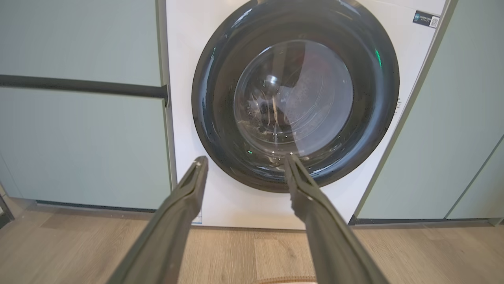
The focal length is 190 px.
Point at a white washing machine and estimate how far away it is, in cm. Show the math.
Pixel: (289, 66)
Edges: (172, 114), (400, 114)
Apparent size = 400 - 172 = 228 px
Real size: about 60.3 cm
Distance from the camera = focal length * real size / apparent size = 190 * 60.3 / 228 = 50.2 cm
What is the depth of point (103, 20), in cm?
38.8
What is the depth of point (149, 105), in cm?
47.7
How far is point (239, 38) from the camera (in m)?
0.392
